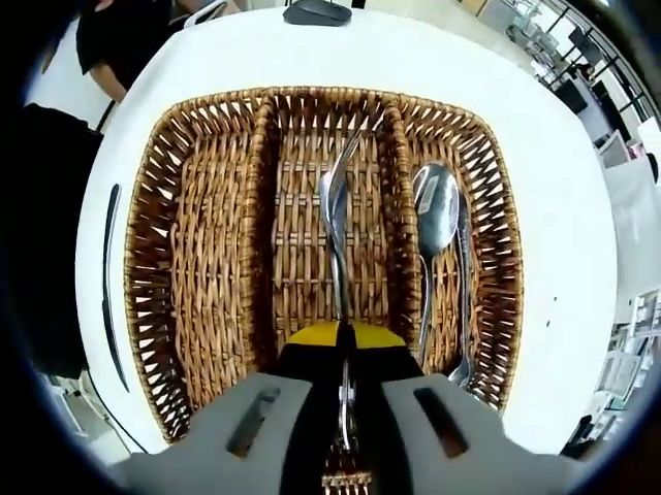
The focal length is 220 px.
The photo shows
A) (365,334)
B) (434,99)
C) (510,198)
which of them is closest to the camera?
(365,334)

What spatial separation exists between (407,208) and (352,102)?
0.078 meters

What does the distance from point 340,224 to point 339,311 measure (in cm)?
5.7

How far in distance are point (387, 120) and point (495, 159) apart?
0.283ft

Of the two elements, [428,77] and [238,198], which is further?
[428,77]

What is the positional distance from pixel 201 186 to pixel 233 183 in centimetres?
2.9

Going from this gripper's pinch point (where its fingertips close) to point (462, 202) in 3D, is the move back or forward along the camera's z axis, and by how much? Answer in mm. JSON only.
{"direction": "forward", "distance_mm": 25}

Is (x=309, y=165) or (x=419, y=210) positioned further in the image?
(x=309, y=165)

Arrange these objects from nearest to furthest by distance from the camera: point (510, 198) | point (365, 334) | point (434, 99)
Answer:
1. point (365, 334)
2. point (510, 198)
3. point (434, 99)

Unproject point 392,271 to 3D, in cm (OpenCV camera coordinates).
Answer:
(3.2, 2.6, 13.4)

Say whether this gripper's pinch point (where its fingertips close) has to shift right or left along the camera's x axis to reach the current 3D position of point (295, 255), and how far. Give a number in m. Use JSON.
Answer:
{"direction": "left", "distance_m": 0.041}

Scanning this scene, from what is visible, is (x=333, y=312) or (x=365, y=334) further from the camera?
(x=333, y=312)

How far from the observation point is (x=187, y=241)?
0.437 feet

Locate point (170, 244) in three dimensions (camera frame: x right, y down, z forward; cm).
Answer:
(-13.1, 1.2, 13.0)

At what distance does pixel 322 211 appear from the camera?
14.5 cm

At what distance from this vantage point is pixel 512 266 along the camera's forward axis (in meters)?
0.115

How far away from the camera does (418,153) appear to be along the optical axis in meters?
0.165

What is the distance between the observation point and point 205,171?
145mm

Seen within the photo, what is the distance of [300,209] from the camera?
14.7cm

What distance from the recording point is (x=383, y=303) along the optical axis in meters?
0.138

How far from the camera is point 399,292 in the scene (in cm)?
12.2

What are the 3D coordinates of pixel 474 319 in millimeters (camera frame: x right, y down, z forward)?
(106, 71, 140)

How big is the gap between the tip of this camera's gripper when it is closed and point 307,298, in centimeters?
3.6

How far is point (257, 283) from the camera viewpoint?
108 mm

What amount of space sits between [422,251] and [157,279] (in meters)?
0.193

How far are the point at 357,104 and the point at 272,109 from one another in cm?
5.6

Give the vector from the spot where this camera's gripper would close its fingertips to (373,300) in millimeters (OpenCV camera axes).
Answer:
(10, -9, 10)
